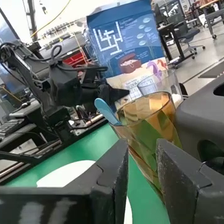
How much approach distance remains between the fingertips and the box at pixel 124,37? Answer in a sentence.
Answer: Moving straight along its axis, the tool tip reaches the level of the box at pixel 124,37 after 44.4 cm.
In the wrist camera's image, what's the vertical gap between the box at pixel 124,37 and the gripper's pointing direction? Answer in a sentence.
Answer: To bring the jaws onto the box at pixel 124,37 vertically in the wrist view, the gripper should travel 5.6 cm up.
Sideways, where's the box at pixel 124,37 compared to the fingertips? Answer in a sentence.
Answer: The TCP must translate sideways to align with the box at pixel 124,37, by 0.3 cm to the left.
